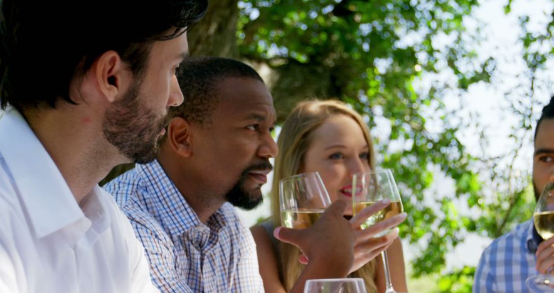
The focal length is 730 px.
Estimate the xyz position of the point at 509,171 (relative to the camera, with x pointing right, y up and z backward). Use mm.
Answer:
(2132, -233, -6679)

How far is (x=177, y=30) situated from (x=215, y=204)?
1.11 metres

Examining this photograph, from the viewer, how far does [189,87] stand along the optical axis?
313 cm

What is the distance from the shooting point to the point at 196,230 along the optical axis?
2842 millimetres

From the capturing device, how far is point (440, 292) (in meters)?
7.46

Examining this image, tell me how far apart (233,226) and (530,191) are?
14.8ft

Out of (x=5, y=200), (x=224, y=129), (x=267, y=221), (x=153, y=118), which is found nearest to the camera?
(x=5, y=200)

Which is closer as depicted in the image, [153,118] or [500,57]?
[153,118]

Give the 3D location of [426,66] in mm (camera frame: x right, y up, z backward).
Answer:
(1470, 781, -7176)

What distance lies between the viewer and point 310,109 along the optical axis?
412 cm

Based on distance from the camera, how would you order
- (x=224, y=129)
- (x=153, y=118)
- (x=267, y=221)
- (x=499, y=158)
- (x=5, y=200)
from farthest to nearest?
1. (x=499, y=158)
2. (x=267, y=221)
3. (x=224, y=129)
4. (x=153, y=118)
5. (x=5, y=200)

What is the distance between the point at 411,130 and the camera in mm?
7265

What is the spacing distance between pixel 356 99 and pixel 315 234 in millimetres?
5163

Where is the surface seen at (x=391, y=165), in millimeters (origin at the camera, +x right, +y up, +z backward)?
(1155, -194, -7373)

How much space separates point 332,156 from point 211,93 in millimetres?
1079

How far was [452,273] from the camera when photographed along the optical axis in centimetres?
729

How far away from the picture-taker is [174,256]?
8.88 feet

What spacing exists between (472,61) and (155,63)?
5.67m

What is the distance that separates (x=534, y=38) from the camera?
657 cm

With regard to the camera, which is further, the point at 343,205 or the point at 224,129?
the point at 224,129

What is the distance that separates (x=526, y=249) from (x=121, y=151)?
2.42 meters

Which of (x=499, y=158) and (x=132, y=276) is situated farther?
(x=499, y=158)

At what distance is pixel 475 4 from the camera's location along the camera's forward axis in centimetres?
691
